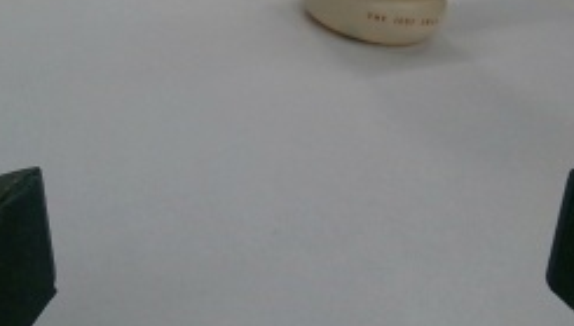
For this image, determine the depth of point (310, 233).
About 19.2 centimetres

If I'm looking through this camera, how far away is point (303, 306)?
About 16.5 centimetres

Depth of point (146, 263) from the viewer?
About 16.5 centimetres

I'd like the distance from the camera to point (418, 207).
About 21.7 centimetres

Tell me the distance between the camera and point (551, 38).
About 41.9 centimetres

